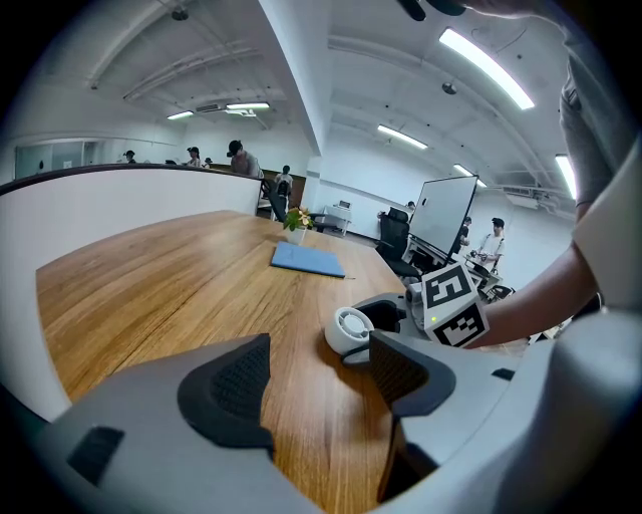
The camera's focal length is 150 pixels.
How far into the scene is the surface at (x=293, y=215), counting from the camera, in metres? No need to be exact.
The camera is 0.6 m from the surface at (x=293, y=215).
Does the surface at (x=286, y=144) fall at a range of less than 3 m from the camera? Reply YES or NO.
NO
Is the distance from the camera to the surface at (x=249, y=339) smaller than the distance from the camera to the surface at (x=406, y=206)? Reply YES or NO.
YES
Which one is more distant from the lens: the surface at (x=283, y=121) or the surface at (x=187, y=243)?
The farther one is the surface at (x=283, y=121).
